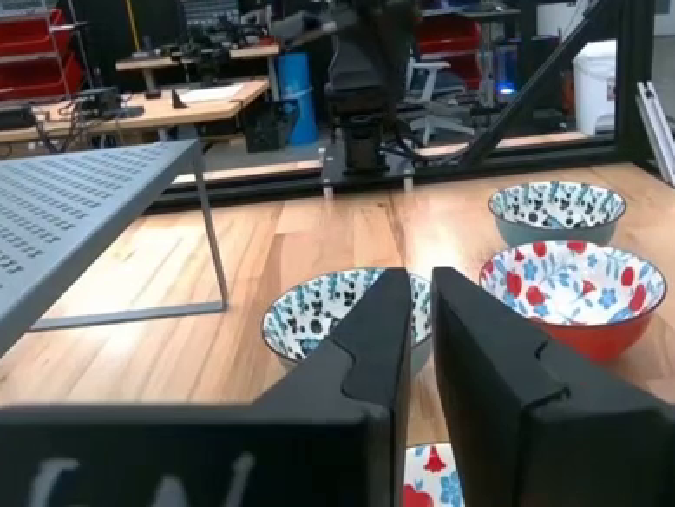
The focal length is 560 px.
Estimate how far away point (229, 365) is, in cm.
42.4
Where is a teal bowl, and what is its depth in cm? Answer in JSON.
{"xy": [543, 210], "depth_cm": 53.9}
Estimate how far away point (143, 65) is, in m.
4.420
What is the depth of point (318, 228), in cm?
66.4
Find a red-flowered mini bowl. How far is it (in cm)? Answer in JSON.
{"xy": [582, 287], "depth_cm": 42.5}
